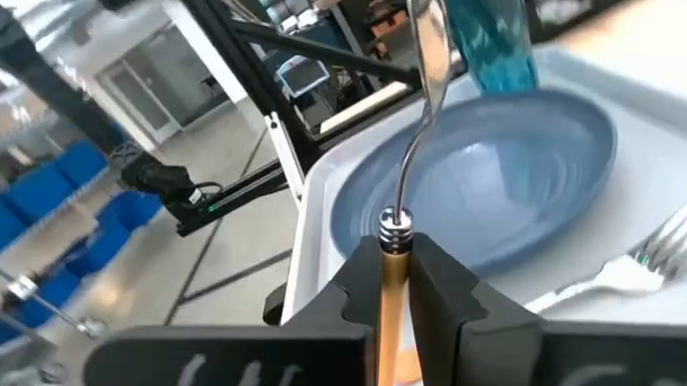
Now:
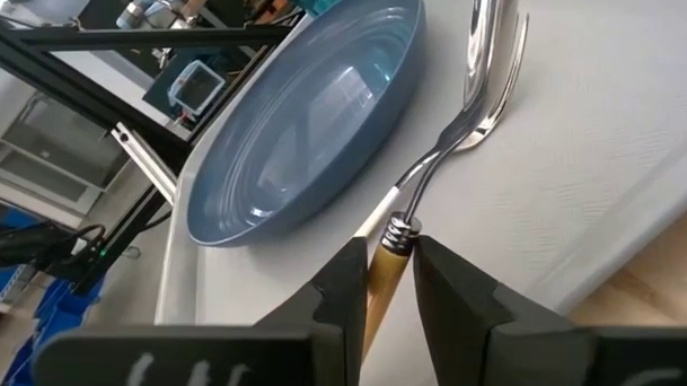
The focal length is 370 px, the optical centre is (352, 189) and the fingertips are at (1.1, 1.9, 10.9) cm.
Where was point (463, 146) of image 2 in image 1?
[622, 287]
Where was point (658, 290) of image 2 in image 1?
out of view
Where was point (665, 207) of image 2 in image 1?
out of view
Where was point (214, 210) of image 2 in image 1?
[354, 231]
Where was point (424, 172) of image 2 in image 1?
[585, 295]
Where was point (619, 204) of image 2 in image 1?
out of view
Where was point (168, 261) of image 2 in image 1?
[299, 252]
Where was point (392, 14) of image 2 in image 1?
[576, 129]
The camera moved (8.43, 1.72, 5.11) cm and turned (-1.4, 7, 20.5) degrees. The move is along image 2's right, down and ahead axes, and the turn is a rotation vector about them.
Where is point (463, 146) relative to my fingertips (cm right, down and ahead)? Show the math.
Match in image 1: (622, 287)
Lens distortion: small
With the camera's turn undone = (622, 287) rotated by (1.4, -7, -20.5) degrees = (572, 186)
Shift in x = 572 - 463 = 109 px
Pixels from centre = 572 - 352 = 220 px
Depth = (focal length * move right - pixels from centre * move ahead) / shift = (370 * 8.43 - 220 * 5.11) / 109 = (3119.1 - 1124.2) / 109 = 1994.9 / 109 = 18.3 cm
Right of the camera = (x - centre x) * depth / focal length = (463 - 352) * 18.3 / 370 = 5.5 cm
Down from the camera = (y - centre y) * depth / focal length = (146 - 189) * 18.3 / 370 = -2.1 cm
From the fingertips = (right, down, depth) - fingertips = (5.5, -2.1, 18.3) - (1.1, 1.9, 10.9) = (4.4, -4.0, 7.4) cm
Between the fingers? no
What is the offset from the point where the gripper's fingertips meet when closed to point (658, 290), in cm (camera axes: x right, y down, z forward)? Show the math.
Match in image 1: out of view, so can't triangulate
Depth ≈ 9.8 cm
Right of the camera = (x - centre x) * depth / focal length = (658 - 352) * 9.8 / 370 = 8.1 cm
Down from the camera = (y - centre y) * depth / focal length = (290 - 189) * 9.8 / 370 = 2.7 cm
From the fingertips = (right, down, depth) - fingertips = (8.1, 2.7, 9.8) - (1.1, 1.9, 10.9) = (7.0, 0.8, -1.1) cm
Between the fingers? no
